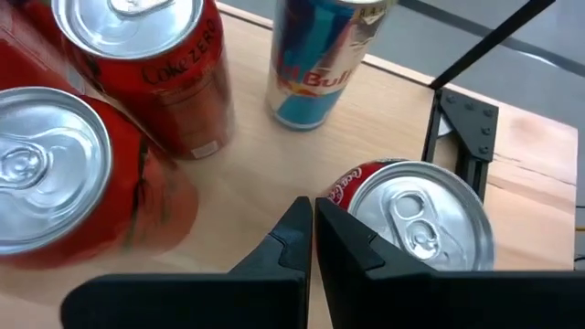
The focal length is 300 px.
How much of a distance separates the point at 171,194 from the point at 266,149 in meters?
0.10

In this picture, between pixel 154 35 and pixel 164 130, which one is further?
pixel 164 130

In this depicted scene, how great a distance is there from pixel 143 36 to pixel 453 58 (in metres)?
1.56

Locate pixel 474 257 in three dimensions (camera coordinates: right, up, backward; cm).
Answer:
(6.4, -3.3, -10.2)

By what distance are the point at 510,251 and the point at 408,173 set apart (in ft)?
0.82

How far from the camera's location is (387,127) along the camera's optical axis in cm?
24.7

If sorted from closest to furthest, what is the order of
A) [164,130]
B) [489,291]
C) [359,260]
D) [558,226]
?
[489,291], [359,260], [164,130], [558,226]

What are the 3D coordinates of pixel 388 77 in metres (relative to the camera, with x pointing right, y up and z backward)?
(0.086, 0.075, -0.260)

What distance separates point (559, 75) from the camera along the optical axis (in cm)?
141.8

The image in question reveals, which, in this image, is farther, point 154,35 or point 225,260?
point 225,260

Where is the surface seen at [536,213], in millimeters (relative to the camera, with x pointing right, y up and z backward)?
(243, -51, -291)

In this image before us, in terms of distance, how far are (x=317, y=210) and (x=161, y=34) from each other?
0.09 meters

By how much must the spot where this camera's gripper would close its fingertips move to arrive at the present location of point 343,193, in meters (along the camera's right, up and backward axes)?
(0.009, 0.007, -0.002)

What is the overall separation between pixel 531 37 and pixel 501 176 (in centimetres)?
164.8

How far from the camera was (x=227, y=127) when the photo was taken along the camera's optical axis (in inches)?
7.96

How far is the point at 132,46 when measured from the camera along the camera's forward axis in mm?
107

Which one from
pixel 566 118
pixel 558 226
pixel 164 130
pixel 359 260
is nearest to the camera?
pixel 359 260

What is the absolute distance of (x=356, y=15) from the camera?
11.4 cm

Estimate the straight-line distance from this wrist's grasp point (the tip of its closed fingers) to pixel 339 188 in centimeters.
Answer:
1.4

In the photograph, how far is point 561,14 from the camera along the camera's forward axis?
4.969 ft

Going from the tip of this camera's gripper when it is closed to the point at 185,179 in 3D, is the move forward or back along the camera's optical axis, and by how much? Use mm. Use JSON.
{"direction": "forward", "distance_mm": 74}

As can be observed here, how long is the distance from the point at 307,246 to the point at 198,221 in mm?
160

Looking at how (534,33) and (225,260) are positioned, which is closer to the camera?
(225,260)

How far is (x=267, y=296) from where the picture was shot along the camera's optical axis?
0.03m

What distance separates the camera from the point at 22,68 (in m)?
0.16

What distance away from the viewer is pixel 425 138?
249mm

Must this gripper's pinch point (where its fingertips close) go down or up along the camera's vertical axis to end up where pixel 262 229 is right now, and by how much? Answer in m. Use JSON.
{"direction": "down", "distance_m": 0.031}
